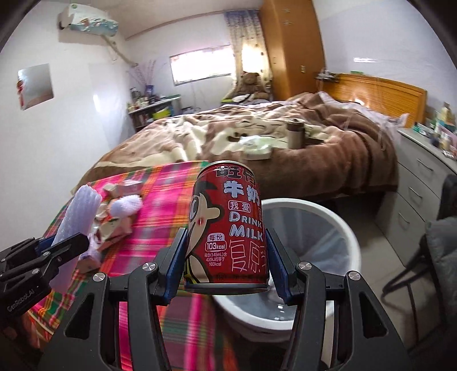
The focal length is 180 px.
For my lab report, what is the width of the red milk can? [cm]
4.4 centimeters

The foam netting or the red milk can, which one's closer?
the red milk can

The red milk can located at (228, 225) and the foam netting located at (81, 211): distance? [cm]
13.6 centimeters

